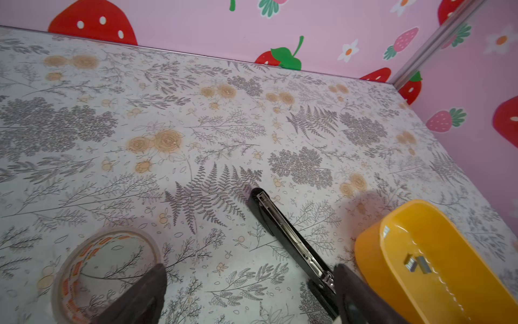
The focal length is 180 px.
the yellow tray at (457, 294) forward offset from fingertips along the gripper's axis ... 4.3 in
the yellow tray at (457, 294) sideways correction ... right 13.0 in
